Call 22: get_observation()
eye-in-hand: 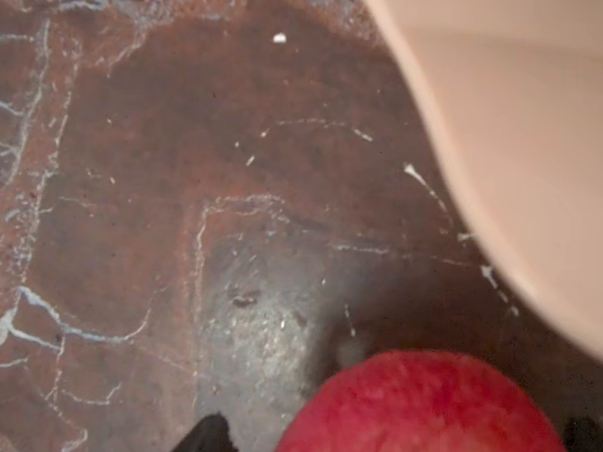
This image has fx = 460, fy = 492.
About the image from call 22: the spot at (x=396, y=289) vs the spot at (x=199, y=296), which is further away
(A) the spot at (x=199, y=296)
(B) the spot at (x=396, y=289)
(A) the spot at (x=199, y=296)
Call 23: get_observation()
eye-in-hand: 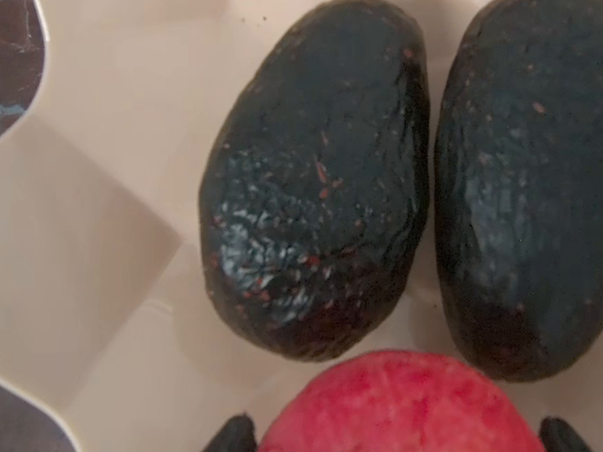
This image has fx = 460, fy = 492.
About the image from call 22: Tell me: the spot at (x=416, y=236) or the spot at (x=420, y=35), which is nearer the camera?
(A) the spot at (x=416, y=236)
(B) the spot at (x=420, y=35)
(B) the spot at (x=420, y=35)
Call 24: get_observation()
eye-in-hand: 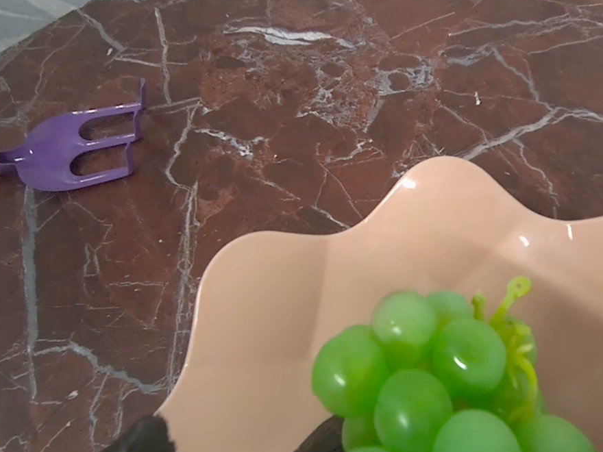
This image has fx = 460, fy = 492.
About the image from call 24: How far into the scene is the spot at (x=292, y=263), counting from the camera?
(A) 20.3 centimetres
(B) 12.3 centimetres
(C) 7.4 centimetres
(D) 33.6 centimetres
(A) 20.3 centimetres
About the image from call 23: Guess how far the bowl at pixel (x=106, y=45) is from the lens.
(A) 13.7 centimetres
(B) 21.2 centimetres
(A) 13.7 centimetres
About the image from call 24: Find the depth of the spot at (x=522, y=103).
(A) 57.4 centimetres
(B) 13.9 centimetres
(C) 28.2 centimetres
(C) 28.2 centimetres
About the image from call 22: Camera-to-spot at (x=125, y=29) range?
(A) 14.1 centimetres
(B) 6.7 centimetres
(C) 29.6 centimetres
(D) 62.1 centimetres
(A) 14.1 centimetres
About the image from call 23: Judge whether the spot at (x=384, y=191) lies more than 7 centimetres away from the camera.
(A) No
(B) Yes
(B) Yes
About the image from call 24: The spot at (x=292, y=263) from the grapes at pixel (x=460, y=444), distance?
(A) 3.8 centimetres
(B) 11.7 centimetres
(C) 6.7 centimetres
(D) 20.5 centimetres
(B) 11.7 centimetres
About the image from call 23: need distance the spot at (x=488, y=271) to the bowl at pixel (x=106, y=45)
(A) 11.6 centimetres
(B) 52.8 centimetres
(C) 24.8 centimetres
(A) 11.6 centimetres
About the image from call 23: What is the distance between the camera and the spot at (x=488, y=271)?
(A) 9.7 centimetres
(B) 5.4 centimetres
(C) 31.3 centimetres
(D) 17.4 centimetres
(A) 9.7 centimetres
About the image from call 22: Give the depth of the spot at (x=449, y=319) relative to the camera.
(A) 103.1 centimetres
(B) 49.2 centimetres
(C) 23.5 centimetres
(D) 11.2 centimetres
(D) 11.2 centimetres
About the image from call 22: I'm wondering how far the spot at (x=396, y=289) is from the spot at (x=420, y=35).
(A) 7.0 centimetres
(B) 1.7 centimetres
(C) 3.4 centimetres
(A) 7.0 centimetres
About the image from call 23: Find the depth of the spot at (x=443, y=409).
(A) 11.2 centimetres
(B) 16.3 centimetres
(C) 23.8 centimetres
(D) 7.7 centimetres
(D) 7.7 centimetres
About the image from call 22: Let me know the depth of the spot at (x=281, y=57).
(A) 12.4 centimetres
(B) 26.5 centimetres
(A) 12.4 centimetres
